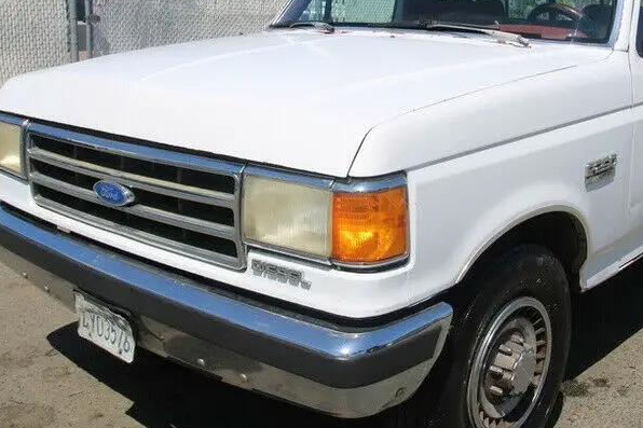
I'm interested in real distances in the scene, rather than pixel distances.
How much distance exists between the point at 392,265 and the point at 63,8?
6.88m

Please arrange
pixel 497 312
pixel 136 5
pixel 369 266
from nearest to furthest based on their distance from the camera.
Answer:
1. pixel 369 266
2. pixel 497 312
3. pixel 136 5

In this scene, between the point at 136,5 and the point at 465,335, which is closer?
the point at 465,335

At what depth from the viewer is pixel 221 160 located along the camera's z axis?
245 cm

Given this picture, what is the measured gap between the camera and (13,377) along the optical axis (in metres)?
3.76

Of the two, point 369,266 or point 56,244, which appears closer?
point 369,266

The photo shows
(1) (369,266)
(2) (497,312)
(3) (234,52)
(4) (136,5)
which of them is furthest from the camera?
(4) (136,5)

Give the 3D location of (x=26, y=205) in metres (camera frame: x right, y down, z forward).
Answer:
(-1.15, -0.04, 3.27)

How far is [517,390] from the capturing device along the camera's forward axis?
2.97 metres

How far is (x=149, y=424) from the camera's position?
3402mm

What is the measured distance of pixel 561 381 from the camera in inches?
127

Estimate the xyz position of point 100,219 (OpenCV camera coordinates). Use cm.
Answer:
(-77, 2, 293)

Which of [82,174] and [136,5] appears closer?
[82,174]

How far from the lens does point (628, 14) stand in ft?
10.8

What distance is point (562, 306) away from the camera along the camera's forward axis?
3089 mm

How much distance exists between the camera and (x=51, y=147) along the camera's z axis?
310 centimetres

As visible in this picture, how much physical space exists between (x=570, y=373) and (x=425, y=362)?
1.64 m

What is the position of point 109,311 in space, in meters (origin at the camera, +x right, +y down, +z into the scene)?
(-0.72, 0.33, 2.84)

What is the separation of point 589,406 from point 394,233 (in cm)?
172

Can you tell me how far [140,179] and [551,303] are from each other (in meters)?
1.55

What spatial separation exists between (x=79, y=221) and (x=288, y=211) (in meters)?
1.05

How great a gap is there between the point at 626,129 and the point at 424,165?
1268 millimetres

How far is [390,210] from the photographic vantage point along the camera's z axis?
2.25 m
